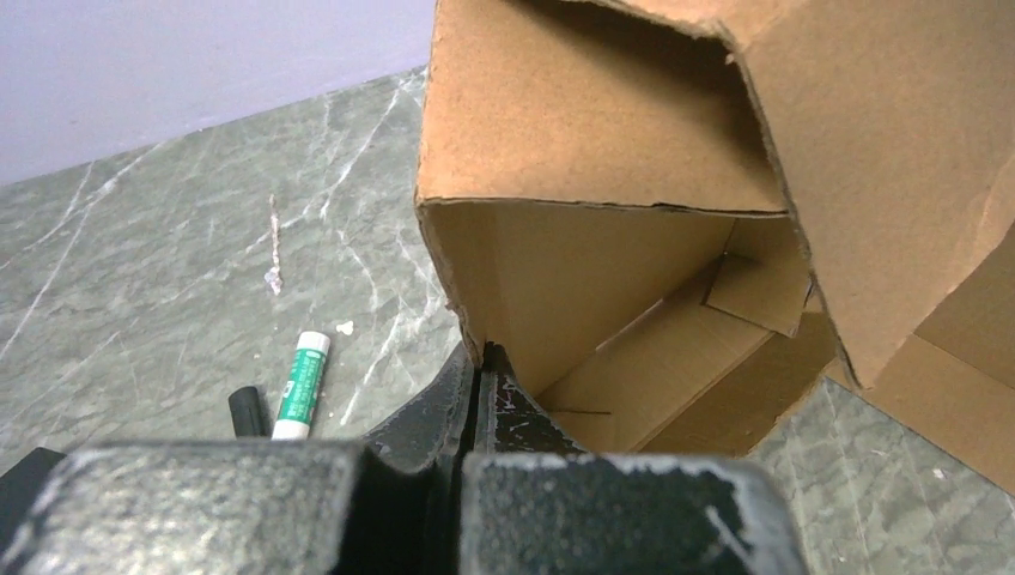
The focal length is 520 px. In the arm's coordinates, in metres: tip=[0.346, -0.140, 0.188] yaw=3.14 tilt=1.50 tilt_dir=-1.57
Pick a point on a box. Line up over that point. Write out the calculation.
Box: at (717, 186)
Where the gripper would land: (485, 351)
Error right in the picture ≈ 0.043 m
Error up in the picture ≈ -0.016 m (measured parallel to the ground, though from here the point appears above the landing spot)
Picture right, in the arm's axes = (cos(yaw), sin(yaw)) = (cos(3.14), sin(3.14)) = (-1.000, 0.002)
Picture up, in the arm's axes = (-sin(yaw), cos(yaw)) = (-0.002, -1.000)
Move = error right × picture right + error up × picture up = 0.043 × (-1.000, 0.002) + (-0.016) × (-0.002, -1.000) = (-0.043, 0.016) m
Goal = tip + move = (0.346, -0.140) + (-0.043, 0.016) = (0.303, -0.124) m
Distance to move = √((-0.043)² + 0.016²) = 0.046 m
Lined up to begin with (within 0.02 m)? 0.046 ≥ 0.02, so no
